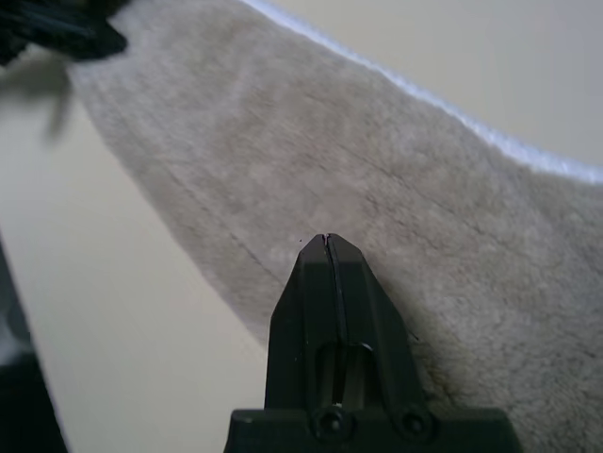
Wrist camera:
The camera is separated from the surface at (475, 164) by 150 mm.
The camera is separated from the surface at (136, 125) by 228 mm.
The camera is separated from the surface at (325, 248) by 116 mm.
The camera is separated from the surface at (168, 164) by 210 mm.
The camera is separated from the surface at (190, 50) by 232 mm.
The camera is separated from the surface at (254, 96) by 201 mm.
